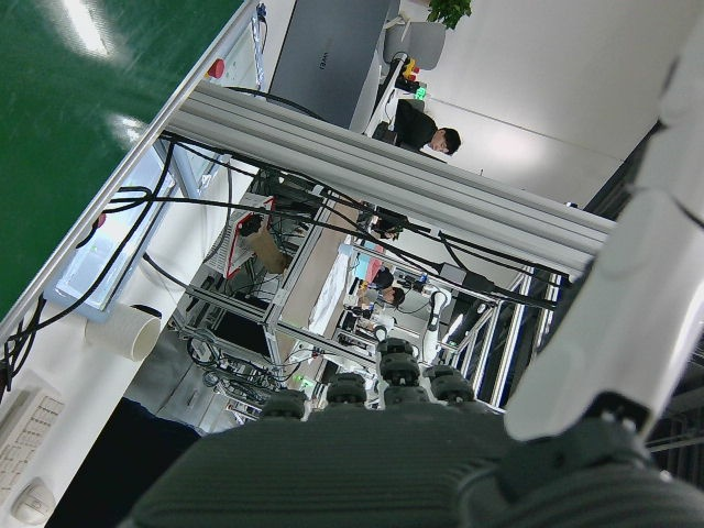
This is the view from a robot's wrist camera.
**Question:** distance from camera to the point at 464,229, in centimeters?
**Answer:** 51.2

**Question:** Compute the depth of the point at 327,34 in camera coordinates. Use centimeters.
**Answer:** 120.8

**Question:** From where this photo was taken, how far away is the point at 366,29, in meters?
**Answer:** 1.189

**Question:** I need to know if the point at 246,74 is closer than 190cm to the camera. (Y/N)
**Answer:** Y

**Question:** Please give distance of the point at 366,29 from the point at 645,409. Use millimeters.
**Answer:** 1253

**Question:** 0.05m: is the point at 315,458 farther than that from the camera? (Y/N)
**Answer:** Y

